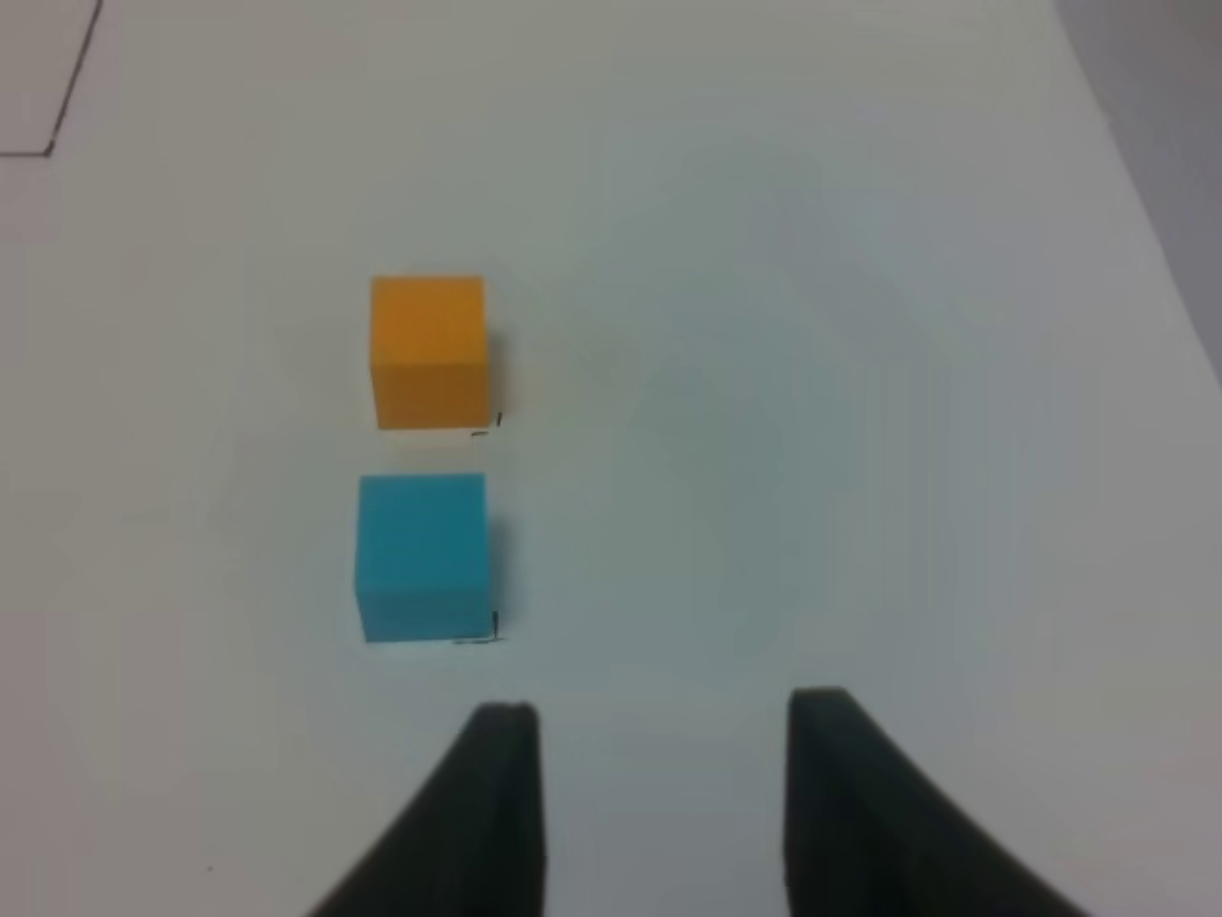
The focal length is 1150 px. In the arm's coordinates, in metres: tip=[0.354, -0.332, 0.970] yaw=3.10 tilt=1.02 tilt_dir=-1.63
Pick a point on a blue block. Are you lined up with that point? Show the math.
Blue block: at (424, 556)
Spot straight below the gripper: below the picture
Offset right in the picture ≈ -0.055 m
Offset up in the picture ≈ 0.140 m
Picture right, in the arm's axes = (cos(yaw), sin(yaw)) = (cos(3.10), sin(3.10)) = (-0.999, 0.042)
Picture up, in the arm's axes = (-sin(yaw), cos(yaw)) = (-0.042, -0.999)
Move = offset right × picture right + offset up × picture up = -0.055 × (-0.999, 0.042) + 0.140 × (-0.042, -0.999) = (0.049, -0.142) m
New position = tip + move = (0.354, -0.332) + (0.049, -0.142) = (0.403, -0.474) m
Distance to move = √(0.049² + (-0.142)²) = 0.150 m
Lined up (within 0.02 m)? 0.150 ≥ 0.02, so no
